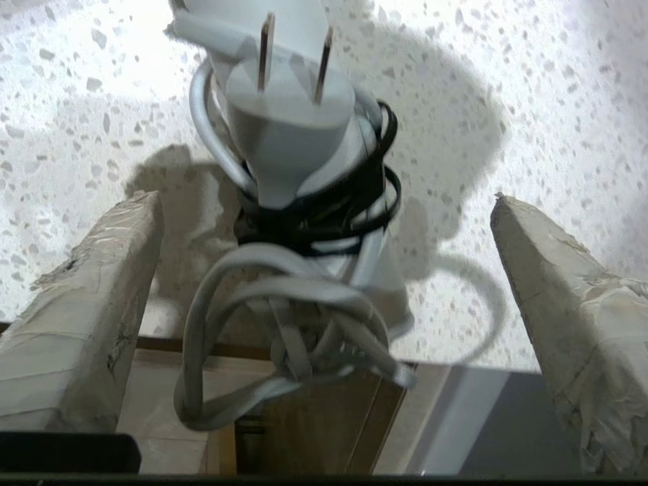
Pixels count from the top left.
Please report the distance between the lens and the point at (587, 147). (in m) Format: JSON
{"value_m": 0.225}

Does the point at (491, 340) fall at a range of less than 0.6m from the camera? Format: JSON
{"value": true}

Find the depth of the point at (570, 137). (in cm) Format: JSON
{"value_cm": 22.1}

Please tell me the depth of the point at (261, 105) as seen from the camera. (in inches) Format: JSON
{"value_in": 4.5}

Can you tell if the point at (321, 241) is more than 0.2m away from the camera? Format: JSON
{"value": false}

